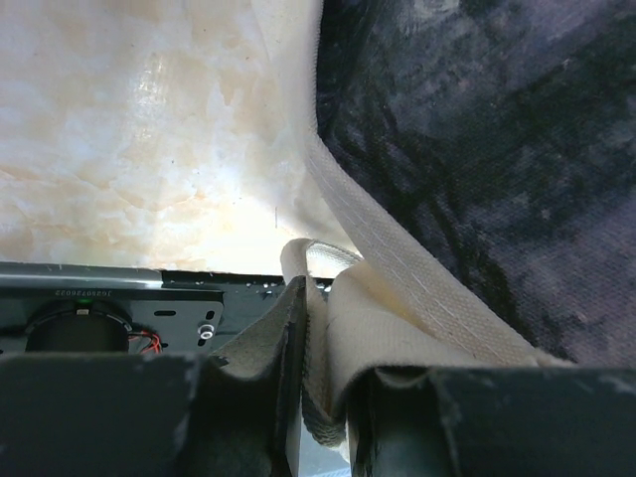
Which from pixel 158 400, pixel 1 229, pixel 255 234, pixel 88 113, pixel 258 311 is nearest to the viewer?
pixel 158 400

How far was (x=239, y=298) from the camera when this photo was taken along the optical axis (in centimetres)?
32.7

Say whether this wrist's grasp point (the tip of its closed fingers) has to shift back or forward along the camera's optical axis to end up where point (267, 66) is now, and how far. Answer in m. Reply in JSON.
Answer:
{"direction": "forward", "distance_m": 0.065}

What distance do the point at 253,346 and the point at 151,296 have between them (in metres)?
0.238

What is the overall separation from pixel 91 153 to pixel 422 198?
0.650 feet

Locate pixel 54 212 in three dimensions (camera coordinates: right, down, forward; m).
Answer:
(-0.160, -0.016, 0.228)

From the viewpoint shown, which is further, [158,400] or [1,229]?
[1,229]

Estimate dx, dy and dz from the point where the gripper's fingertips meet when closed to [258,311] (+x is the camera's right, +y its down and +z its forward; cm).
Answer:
(-5.8, 4.6, 19.8)

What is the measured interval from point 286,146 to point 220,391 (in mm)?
224

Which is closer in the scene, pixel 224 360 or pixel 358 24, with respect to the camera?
pixel 224 360

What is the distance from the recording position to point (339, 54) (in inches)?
9.40

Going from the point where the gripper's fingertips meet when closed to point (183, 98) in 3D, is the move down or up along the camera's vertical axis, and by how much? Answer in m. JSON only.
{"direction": "up", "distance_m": 0.096}

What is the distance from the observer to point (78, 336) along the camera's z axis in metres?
0.262

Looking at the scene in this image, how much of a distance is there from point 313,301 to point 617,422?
0.334ft

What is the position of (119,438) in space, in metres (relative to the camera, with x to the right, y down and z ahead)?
(-0.016, 0.015, 0.030)

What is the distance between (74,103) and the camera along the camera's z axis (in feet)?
0.639

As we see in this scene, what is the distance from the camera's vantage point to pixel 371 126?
0.851 ft

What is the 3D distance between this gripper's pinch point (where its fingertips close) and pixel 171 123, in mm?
139

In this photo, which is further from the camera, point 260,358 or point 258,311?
point 258,311

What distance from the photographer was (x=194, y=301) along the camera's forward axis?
30.5 centimetres

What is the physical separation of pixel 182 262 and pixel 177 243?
0.061 feet

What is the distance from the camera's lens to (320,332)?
11.6 cm

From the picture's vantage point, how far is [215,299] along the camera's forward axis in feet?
1.033

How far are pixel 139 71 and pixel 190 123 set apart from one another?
0.120ft

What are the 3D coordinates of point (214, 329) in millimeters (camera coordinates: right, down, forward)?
(-91, 76, 325)

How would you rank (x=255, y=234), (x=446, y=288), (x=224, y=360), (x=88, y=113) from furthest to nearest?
(x=255, y=234)
(x=88, y=113)
(x=446, y=288)
(x=224, y=360)

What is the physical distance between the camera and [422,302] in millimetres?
113
